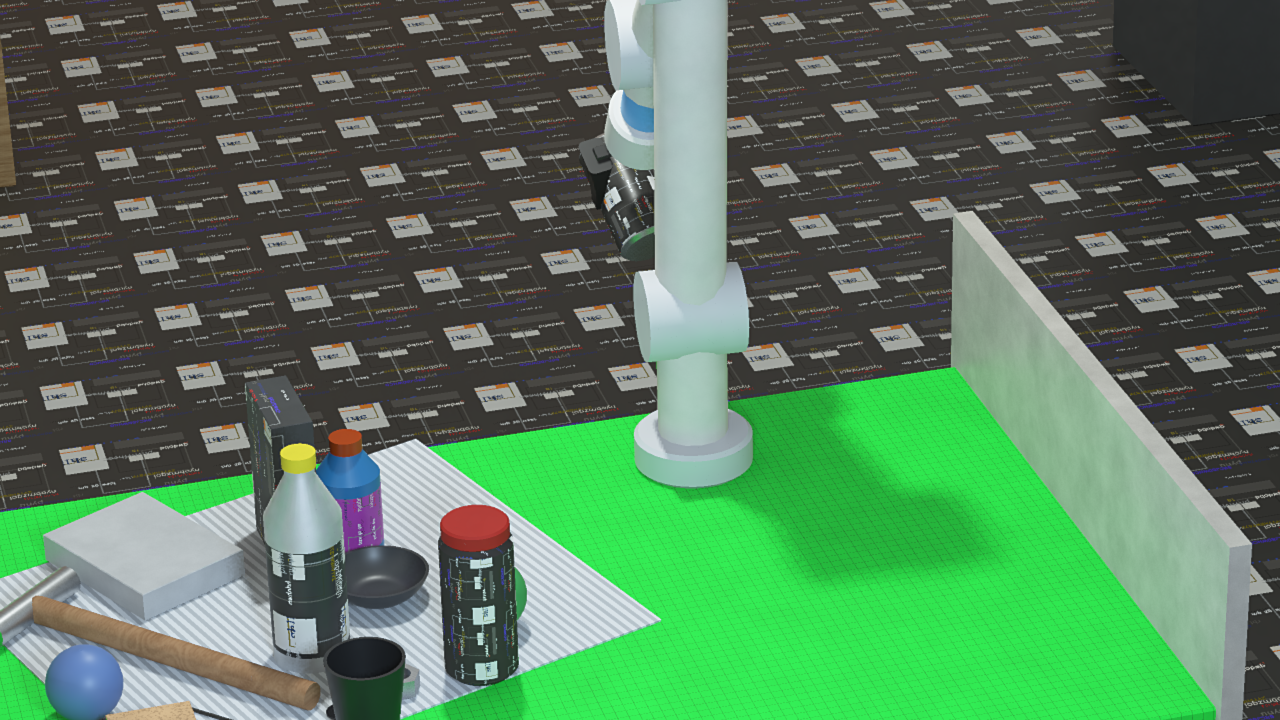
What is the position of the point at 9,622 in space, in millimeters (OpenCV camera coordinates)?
(-557, 232, 3463)

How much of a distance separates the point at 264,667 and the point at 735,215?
2.56m

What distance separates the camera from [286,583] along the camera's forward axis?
3378 millimetres

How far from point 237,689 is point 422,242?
2.44m

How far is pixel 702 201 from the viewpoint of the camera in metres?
3.57

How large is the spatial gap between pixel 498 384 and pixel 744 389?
33.9 cm

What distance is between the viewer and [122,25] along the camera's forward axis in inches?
258.52

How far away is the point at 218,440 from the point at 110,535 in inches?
66.19

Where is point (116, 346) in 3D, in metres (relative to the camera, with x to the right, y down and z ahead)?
(-0.737, -0.019, 5.516)

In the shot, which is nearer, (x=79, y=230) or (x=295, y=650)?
(x=295, y=650)

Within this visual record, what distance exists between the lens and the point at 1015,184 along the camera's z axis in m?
5.92

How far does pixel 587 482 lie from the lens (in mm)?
3712

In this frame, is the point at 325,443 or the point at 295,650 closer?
the point at 295,650

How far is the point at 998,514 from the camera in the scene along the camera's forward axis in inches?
143.27

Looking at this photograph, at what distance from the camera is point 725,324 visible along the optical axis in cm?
363.4

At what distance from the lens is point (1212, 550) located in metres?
3.29

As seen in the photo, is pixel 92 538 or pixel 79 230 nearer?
pixel 92 538
